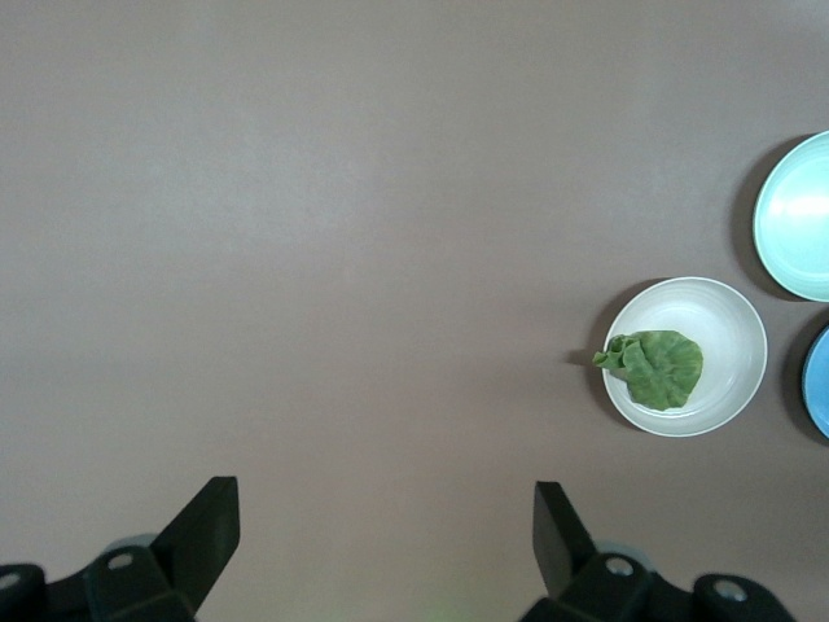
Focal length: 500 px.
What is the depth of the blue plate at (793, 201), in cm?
58.3
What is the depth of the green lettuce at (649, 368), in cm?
60.5
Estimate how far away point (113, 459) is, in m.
0.659
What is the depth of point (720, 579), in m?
0.099
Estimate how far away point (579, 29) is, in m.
0.570
